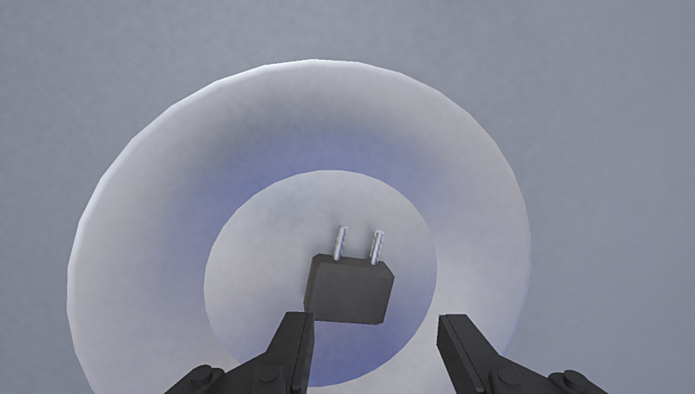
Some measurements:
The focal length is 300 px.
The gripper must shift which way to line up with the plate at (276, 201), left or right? Looks like left.
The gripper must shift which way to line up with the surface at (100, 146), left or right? Looks like left.
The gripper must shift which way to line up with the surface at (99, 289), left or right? Looks like left.
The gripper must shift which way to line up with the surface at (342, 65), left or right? Looks like left.
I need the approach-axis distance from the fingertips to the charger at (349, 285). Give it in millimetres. Around 44 mm forward.
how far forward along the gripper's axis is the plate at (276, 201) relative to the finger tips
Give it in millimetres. Approx. 54 mm.
